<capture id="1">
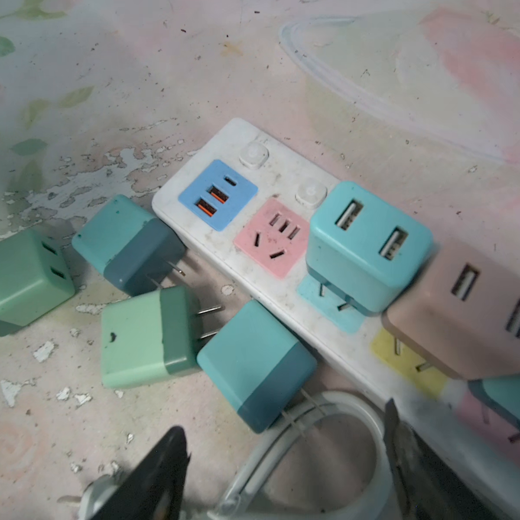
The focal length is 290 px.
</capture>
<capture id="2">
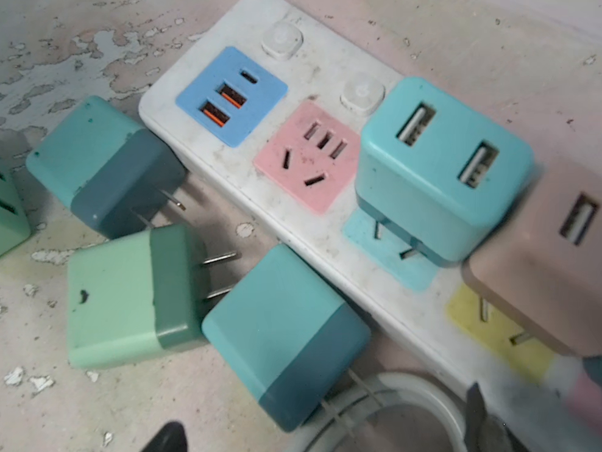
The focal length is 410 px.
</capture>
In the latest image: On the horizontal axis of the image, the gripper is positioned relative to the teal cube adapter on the left.
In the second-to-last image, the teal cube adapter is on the right.
